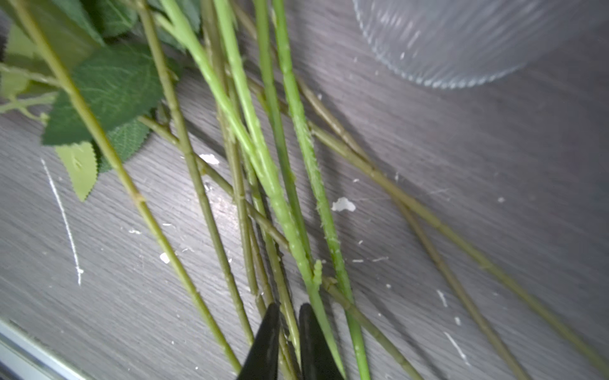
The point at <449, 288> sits 0.10 metres from the camera.
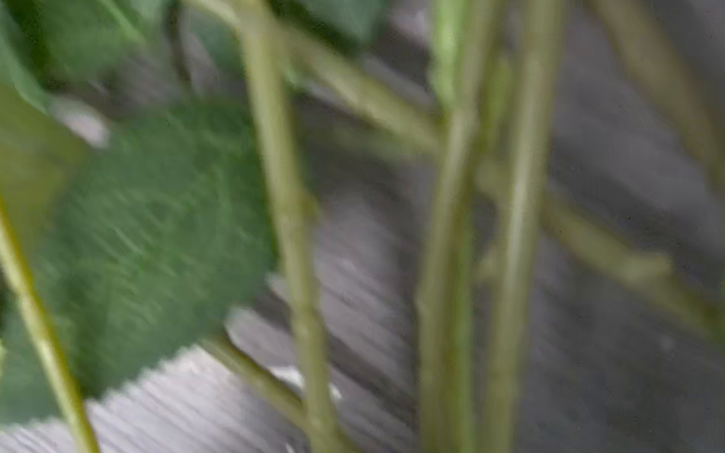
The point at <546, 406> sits 0.10 metres from the camera.
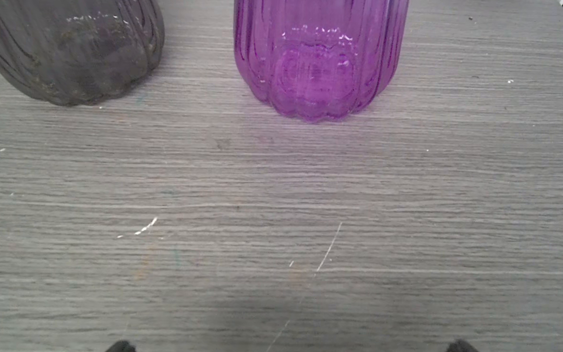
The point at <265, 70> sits 0.19 metres from the camera.
